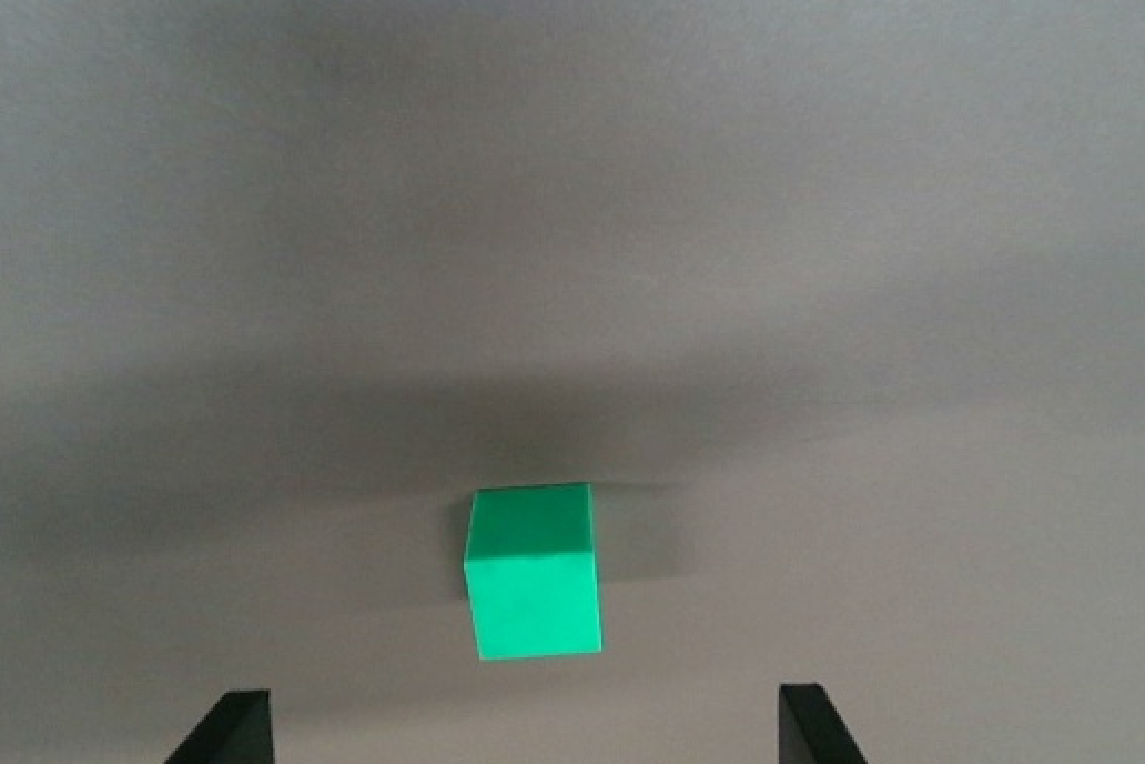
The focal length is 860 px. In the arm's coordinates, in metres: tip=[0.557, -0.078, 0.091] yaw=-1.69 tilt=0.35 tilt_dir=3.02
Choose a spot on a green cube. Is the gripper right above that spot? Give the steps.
Green cube: pixel (531, 565)
Where the gripper would land: (544, 437)
Gap right in the picture: about -0.003 m
Gap up in the picture: about -0.019 m
Picture right, in the arm's axes = (cos(yaw), sin(yaw)) = (cos(-1.69), sin(-1.69)) = (-0.119, -0.993)
Picture up, in the arm's axes = (-sin(yaw), cos(yaw)) = (0.993, -0.119)
Move = gap right * picture right + gap up * picture up = -0.003 * (-0.119, -0.993) + (-0.019) * (0.993, -0.119) = (-0.019, 0.005) m
New position = tip + move = (0.557, -0.078) + (-0.019, 0.005) = (0.538, -0.073) m
Length of the move = sqrt((-0.019)^2 + 0.005^2) = 0.01965 m
Lined up (within 0.02 m)? 0.01965 < 0.02, so yes
